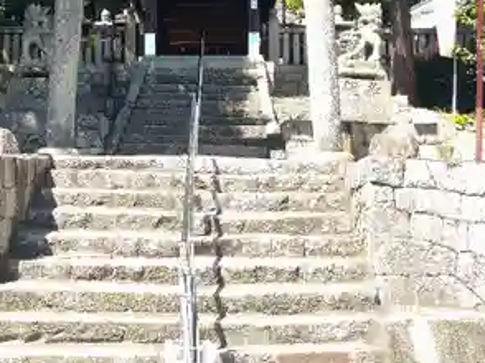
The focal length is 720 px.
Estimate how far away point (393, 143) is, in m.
5.434
